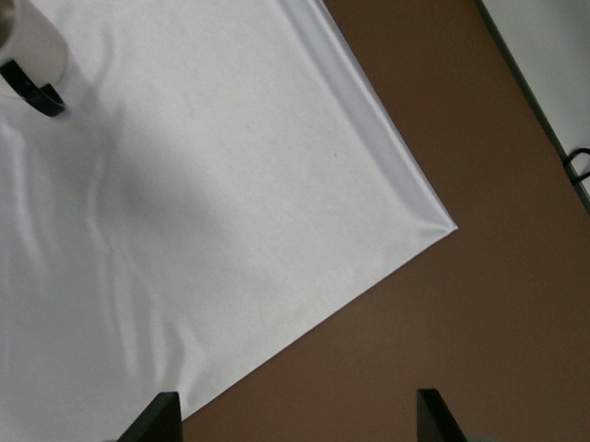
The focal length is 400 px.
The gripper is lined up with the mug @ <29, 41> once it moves 23.8 cm left and 21.4 cm up.
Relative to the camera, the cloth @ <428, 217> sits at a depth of 47.5 cm.
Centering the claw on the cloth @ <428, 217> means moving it 13.4 cm right and 6.1 cm up.
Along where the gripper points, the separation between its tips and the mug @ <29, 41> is 20.0 cm.
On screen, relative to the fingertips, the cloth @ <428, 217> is higher.
